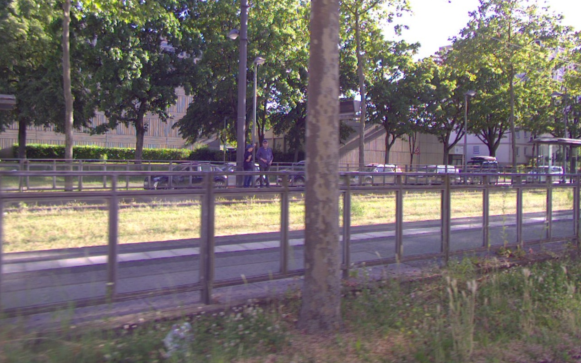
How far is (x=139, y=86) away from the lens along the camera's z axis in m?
28.2

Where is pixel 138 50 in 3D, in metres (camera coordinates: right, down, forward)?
(-8.38, -6.97, 23.90)

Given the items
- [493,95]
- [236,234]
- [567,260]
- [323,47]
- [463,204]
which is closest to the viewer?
[323,47]

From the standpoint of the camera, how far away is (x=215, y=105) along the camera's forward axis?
130 ft

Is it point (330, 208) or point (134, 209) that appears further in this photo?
point (134, 209)

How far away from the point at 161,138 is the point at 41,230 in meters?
44.9

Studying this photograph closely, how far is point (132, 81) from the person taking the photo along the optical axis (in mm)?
24274

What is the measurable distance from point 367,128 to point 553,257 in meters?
47.7

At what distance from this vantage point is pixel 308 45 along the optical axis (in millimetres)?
3123

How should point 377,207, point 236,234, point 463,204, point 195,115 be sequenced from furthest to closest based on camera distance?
point 195,115, point 463,204, point 377,207, point 236,234

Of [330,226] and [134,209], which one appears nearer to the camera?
[330,226]

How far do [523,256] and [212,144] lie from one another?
51.2 meters

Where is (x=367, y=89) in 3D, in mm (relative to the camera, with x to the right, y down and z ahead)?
(6483, -7539, 38699)

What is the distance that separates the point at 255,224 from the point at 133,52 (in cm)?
1791

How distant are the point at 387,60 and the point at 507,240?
111ft

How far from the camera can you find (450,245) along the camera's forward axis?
4628 mm

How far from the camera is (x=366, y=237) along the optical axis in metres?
6.40

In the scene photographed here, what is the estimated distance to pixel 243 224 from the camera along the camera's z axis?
923cm

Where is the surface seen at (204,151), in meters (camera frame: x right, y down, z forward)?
(-10.26, -3.41, 52.66)

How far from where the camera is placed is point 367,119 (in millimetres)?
47371

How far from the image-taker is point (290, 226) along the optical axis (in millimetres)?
9076

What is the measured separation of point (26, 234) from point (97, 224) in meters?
1.37

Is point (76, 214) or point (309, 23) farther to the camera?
point (76, 214)
